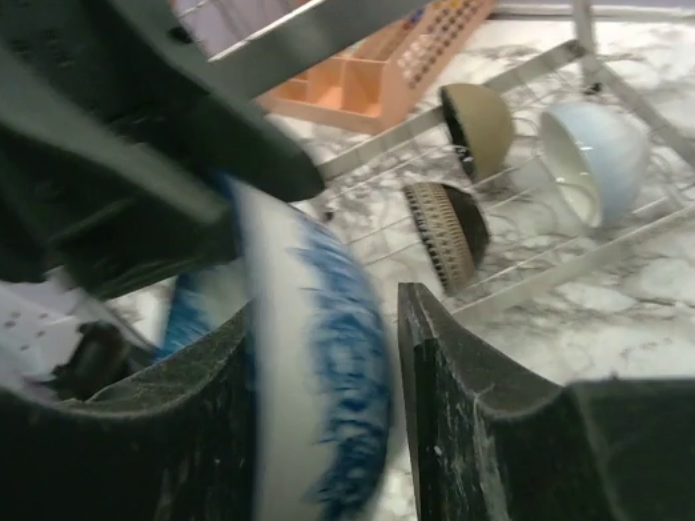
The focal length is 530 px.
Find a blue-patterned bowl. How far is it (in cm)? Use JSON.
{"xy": [318, 332], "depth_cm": 10.9}
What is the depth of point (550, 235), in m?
0.556
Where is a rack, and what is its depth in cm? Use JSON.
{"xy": [549, 252], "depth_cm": 54.1}
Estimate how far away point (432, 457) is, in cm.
8.7
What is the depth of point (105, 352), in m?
0.558
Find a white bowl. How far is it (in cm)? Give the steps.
Location: (594, 149)
Edge pixels: (572, 103), (626, 212)
Span in pixels = sqrt((626 - 572)**2 + (212 - 103)**2) = 122 px
Actual span ~ 10.3 cm
Depth = focal length * actual span / span in pixels = 530 * 10.3 / 122 = 44.7 cm
